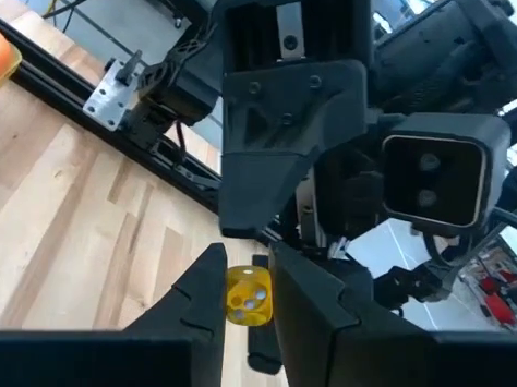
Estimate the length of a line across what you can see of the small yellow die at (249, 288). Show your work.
Real span ≈ 1.7 cm
Edge pixels: (249, 265), (249, 326)
Span in the image = 326 - 265 = 61 px
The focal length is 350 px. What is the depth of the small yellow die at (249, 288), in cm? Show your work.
Distance = focal length * real span / span in the image = 350 * 1.7 / 61 = 9.8 cm
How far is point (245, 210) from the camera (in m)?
0.111
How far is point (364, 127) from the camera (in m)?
0.137
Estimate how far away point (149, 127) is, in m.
0.480
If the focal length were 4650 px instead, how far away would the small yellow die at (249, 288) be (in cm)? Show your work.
Distance = focal length * real span / span in the image = 4650 * 1.7 / 61 = 129.6 cm
